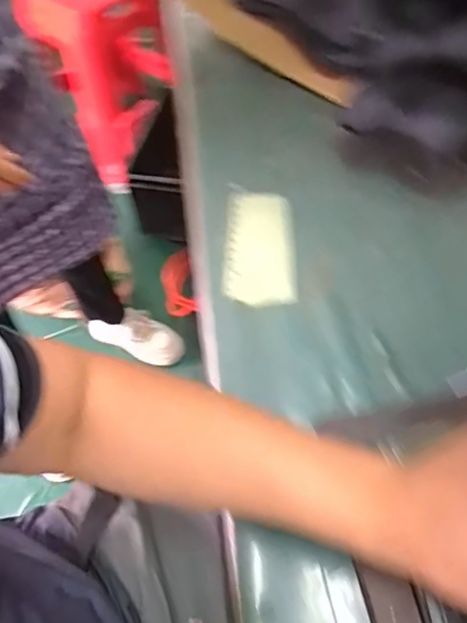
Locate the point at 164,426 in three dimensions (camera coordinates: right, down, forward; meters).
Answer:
(-0.043, 0.071, 0.316)

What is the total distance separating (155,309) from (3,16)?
0.85m

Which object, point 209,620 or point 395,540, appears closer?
point 395,540

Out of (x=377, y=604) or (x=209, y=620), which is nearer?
(x=377, y=604)

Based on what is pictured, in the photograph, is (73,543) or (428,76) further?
(428,76)

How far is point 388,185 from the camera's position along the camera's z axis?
0.56 meters

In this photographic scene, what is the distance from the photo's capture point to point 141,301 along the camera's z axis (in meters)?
1.35

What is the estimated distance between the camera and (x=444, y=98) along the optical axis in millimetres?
531

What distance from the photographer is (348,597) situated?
1.146 ft

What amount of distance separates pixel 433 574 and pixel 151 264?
1.21m

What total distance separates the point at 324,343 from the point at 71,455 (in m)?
0.24

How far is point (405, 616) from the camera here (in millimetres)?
337

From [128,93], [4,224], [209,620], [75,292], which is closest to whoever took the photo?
[209,620]

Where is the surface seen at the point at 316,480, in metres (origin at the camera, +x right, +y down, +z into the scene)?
(0.050, 0.100, 0.302)

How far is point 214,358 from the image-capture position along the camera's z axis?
471 mm

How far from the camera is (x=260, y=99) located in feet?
2.03

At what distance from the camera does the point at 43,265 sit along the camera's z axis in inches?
32.96

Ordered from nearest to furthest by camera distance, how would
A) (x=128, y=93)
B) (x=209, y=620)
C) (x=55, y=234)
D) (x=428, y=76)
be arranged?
1. (x=209, y=620)
2. (x=428, y=76)
3. (x=55, y=234)
4. (x=128, y=93)

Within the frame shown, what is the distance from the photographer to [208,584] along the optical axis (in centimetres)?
45.8

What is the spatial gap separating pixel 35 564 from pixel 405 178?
51.7 centimetres

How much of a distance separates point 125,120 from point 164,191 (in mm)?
406

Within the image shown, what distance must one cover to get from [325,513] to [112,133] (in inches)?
63.92

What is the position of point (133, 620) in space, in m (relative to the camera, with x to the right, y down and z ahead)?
(-0.083, 0.257, 0.422)
